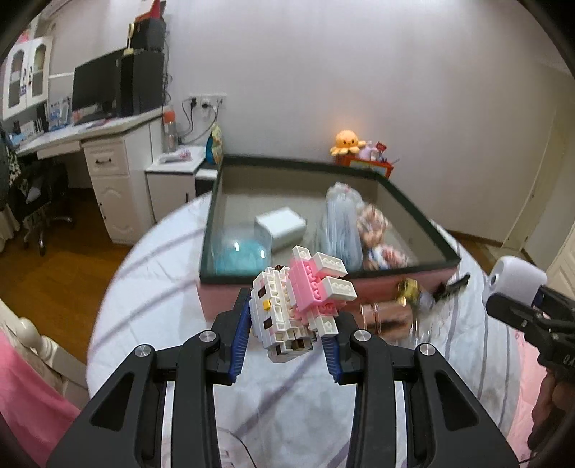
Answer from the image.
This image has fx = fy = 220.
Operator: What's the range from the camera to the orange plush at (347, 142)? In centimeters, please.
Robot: The orange plush at (347, 142) sits about 114.2 centimeters away.
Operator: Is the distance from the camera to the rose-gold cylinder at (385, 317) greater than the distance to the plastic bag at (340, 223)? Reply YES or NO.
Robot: NO.
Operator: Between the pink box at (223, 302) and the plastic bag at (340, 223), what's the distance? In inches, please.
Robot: Approximately 4.9 inches.
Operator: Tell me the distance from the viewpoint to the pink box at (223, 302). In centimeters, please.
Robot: It's roughly 16.0 centimeters from the lens.
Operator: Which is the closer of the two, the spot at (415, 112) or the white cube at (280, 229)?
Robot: The white cube at (280, 229) sits closer.
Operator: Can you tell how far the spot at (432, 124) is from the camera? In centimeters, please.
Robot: 115.8 centimeters, roughly.
